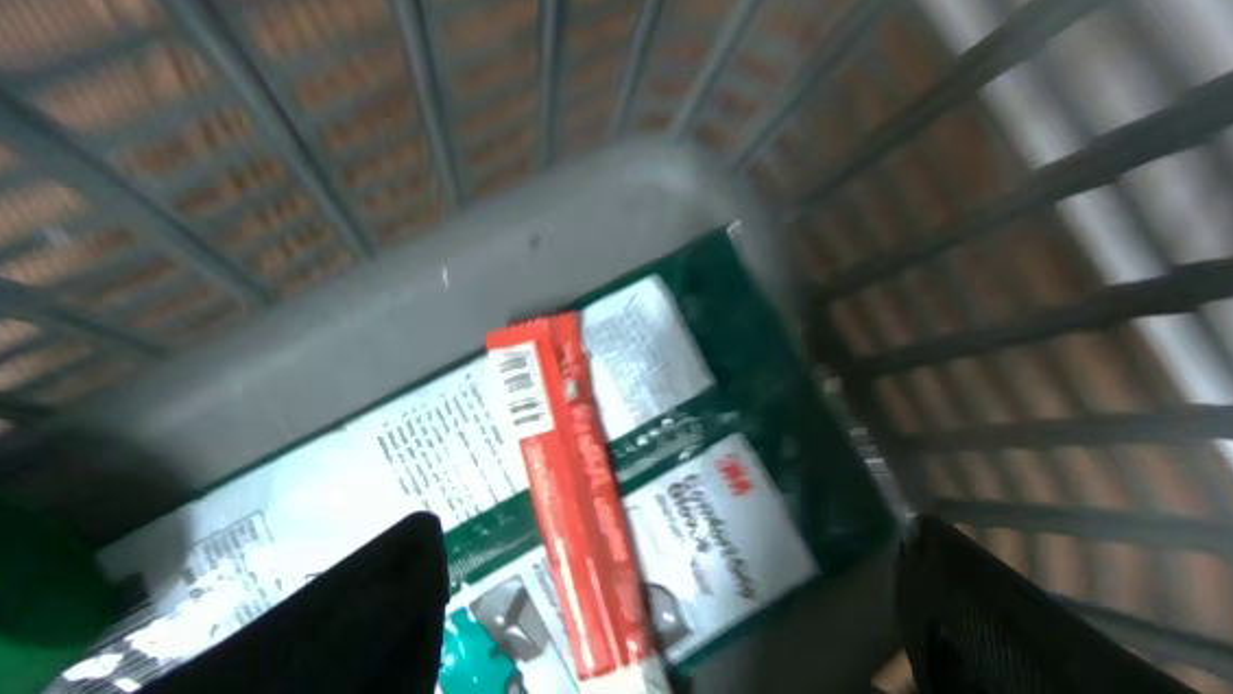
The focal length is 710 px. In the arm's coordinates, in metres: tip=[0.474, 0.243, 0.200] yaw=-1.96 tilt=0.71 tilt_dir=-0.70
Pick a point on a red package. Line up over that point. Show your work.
Red package: pixel (546, 413)
Spot straight below the gripper: (547, 490)
Offset right in the image ≈ -0.001 m
Offset up in the image ≈ 0.026 m
Image right, in the arm's axes = (cos(yaw), sin(yaw)) = (cos(-1.96), sin(-1.96)) = (-0.379, -0.925)
Image up, in the arm's axes = (-sin(yaw), cos(yaw)) = (0.925, -0.379)
Move = offset right × image right + offset up × image up = -0.001 × (-0.379, -0.925) + 0.026 × (0.925, -0.379) = (0.024, -0.009) m
Goal = tip + move = (0.474, 0.243) + (0.024, -0.009) = (0.498, 0.234) m
Distance to move = √(0.024² + (-0.009)²) = 0.026 m
Lined up before moving (within 0.02 m)? 0.026 ≥ 0.02, so no
